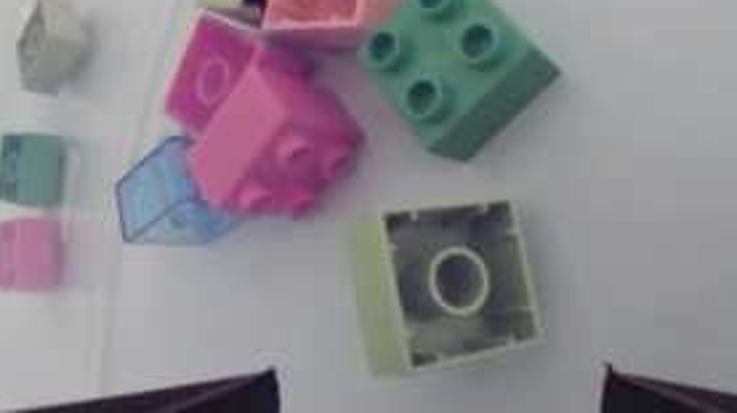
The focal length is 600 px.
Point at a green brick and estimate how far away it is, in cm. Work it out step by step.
Location: (458, 73)
Edge pixels: (400, 114), (502, 17)
Apparent size = sqrt((502 - 400)**2 + (114 - 17)**2) = 141 px
Physical size ~ 2.9 cm
Depth = focal length * physical size / apparent size = 600 * 2.9 / 141 = 12.3 cm
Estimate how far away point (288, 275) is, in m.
0.167
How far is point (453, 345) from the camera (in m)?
0.118
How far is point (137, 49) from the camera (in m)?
0.207
